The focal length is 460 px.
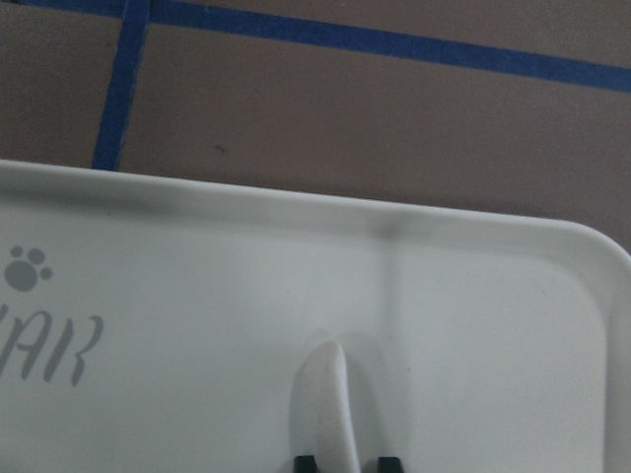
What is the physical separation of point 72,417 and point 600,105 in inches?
8.74

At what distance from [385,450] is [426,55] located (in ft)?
0.47

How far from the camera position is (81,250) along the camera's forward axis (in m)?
0.16

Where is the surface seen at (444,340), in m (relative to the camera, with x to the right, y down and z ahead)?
(0.045, 0.035, 0.160)

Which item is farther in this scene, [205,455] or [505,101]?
[505,101]

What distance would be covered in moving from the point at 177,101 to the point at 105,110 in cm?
2.7

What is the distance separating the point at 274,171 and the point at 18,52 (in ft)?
0.35

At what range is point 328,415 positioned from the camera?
6.07 inches

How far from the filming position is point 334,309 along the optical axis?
161 millimetres

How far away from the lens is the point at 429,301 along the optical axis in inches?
6.36

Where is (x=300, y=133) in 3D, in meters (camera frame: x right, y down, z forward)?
(-0.006, -0.039, 0.171)

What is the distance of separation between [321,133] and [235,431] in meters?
0.11

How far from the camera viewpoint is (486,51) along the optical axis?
0.580 ft

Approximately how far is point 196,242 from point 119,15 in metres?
0.09

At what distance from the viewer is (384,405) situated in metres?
0.16

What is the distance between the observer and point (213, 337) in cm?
15.9

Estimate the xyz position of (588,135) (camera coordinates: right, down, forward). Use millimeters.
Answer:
(103, -39, 173)

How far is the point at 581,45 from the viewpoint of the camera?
0.18 metres

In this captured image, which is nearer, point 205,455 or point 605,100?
point 205,455

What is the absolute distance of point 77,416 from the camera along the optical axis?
154mm
